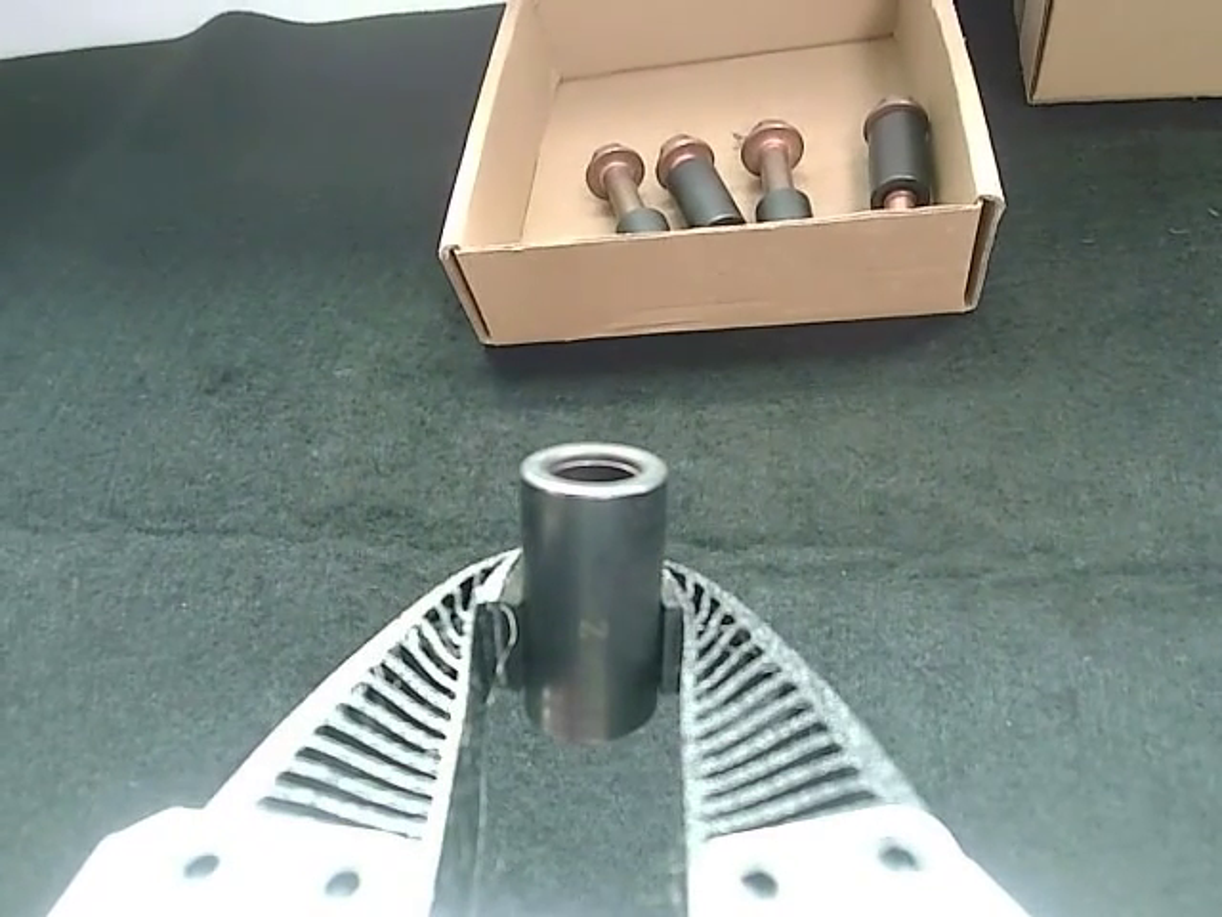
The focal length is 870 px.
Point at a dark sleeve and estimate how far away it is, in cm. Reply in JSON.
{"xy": [592, 574], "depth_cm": 11.3}
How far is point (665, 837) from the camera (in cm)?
18.6
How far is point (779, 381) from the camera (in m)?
0.253
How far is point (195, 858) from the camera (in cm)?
7.5
